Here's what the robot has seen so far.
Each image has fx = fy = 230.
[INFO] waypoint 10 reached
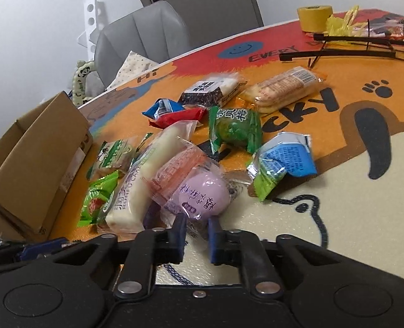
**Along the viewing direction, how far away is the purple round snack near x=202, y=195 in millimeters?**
Estimated at 169 mm.

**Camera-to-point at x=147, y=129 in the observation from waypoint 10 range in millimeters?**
323 mm.

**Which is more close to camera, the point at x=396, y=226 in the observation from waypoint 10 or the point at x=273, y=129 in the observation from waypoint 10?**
Looks like the point at x=396, y=226 in the observation from waypoint 10.

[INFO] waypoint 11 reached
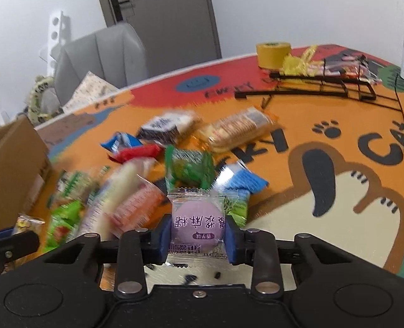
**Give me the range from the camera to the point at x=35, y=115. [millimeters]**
Its depth is about 1429 mm.

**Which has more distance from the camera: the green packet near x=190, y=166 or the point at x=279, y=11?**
Looks like the point at x=279, y=11.

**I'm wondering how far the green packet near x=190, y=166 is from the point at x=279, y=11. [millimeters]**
approx 1100 mm

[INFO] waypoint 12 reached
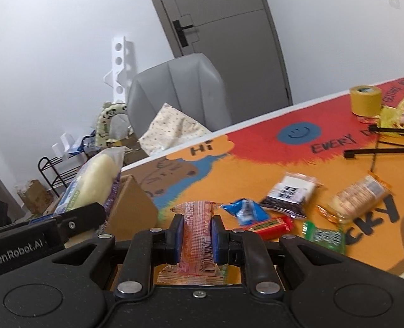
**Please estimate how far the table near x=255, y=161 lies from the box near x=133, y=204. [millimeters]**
Close to 244 mm.

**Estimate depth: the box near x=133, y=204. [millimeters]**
Approximately 300 mm.

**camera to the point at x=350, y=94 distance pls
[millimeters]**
444 mm.

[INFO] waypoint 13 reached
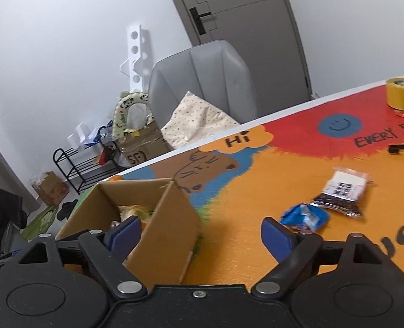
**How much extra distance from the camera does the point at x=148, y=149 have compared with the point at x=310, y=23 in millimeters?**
I'd say 477 mm.

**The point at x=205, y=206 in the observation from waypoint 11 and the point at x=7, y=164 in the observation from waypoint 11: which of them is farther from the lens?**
Probably the point at x=7, y=164 in the observation from waypoint 11.

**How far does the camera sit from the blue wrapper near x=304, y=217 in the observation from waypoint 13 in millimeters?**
Around 265 mm.

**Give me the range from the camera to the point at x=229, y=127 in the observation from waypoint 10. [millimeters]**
It's 207 mm away.

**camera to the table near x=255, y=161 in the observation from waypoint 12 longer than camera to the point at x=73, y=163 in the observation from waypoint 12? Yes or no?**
no

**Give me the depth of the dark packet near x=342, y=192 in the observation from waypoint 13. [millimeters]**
Maybe 257 mm.

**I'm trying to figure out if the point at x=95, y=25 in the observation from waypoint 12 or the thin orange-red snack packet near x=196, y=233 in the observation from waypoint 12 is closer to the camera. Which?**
Pretty sure it's the thin orange-red snack packet near x=196, y=233 in the observation from waypoint 12.

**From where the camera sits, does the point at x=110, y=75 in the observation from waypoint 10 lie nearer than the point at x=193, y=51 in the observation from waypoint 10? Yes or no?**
no

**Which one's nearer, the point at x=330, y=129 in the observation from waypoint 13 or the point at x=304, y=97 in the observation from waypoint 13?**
That's the point at x=330, y=129 in the observation from waypoint 13.

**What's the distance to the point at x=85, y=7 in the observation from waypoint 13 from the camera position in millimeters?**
Approximately 1447 mm.

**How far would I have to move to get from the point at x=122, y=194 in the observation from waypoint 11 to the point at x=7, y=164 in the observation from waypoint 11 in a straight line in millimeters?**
Estimated: 175 mm.

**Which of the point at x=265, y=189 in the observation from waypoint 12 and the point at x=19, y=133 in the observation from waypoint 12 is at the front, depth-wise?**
Looks like the point at x=265, y=189 in the observation from waypoint 12.

